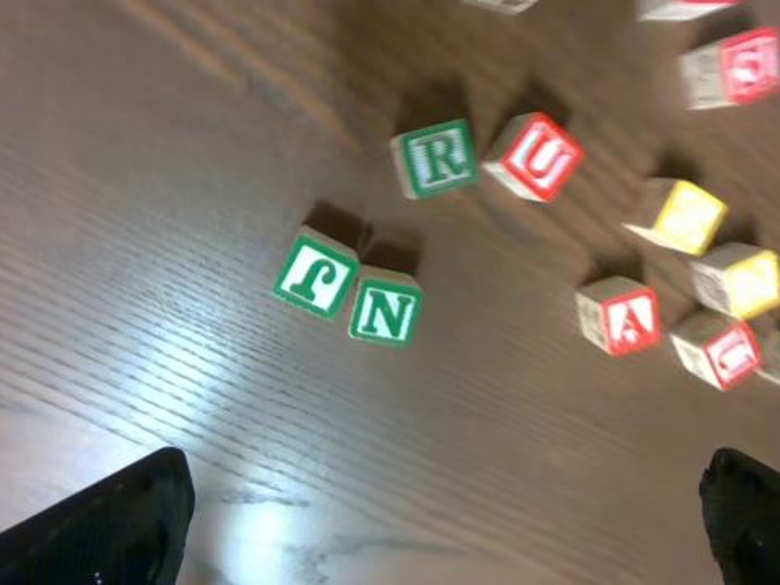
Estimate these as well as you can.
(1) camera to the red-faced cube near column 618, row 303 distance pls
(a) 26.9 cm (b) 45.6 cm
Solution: a
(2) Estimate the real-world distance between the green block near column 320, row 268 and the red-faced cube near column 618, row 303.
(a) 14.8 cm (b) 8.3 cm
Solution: a
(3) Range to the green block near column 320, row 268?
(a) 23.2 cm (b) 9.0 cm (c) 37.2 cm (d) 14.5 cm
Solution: a
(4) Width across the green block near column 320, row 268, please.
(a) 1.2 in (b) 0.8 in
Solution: a
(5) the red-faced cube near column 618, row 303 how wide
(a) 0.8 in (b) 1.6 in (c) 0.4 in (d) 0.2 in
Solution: b
